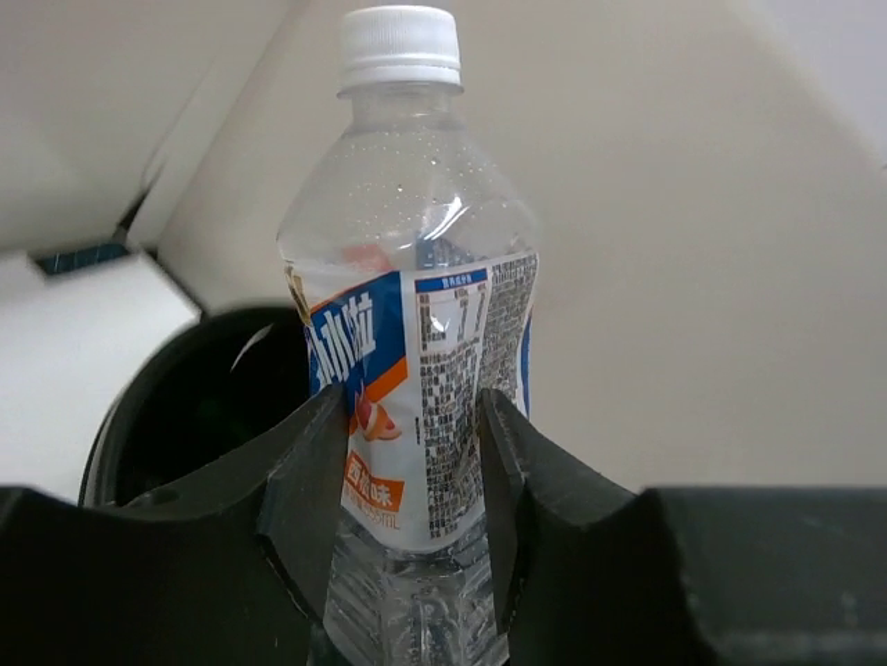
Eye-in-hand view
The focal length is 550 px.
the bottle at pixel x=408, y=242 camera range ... 11.4 cm
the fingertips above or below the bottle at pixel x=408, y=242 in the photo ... below
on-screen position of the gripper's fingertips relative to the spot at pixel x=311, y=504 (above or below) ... above
